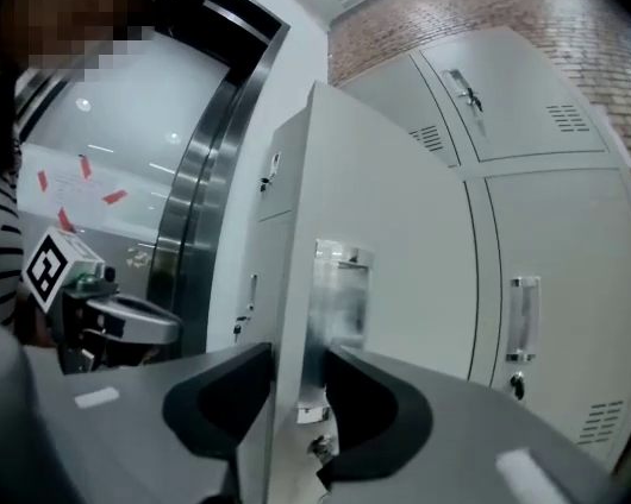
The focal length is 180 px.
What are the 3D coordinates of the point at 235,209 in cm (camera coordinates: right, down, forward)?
(-27.6, -14.8, 57.8)

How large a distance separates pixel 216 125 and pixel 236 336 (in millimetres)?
944

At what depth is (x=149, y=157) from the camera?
507 mm

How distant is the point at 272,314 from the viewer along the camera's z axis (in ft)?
1.413

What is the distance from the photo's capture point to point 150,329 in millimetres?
131

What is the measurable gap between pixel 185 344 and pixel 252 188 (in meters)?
0.569

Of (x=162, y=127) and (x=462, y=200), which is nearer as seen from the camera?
(x=462, y=200)

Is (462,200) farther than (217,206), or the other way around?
(217,206)

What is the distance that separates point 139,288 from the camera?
46.6 centimetres

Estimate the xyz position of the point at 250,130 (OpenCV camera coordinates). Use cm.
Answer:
(-26.3, -51.1, 64.0)

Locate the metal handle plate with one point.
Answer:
[339, 294]

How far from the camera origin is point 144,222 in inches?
19.57

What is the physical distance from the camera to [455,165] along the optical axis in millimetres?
235

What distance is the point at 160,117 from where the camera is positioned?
0.523m

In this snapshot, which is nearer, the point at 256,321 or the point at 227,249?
the point at 256,321

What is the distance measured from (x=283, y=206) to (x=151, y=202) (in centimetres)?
52.9

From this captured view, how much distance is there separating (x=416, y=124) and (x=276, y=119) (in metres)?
0.716

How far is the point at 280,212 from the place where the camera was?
0.507 meters

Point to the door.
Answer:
[400, 216]
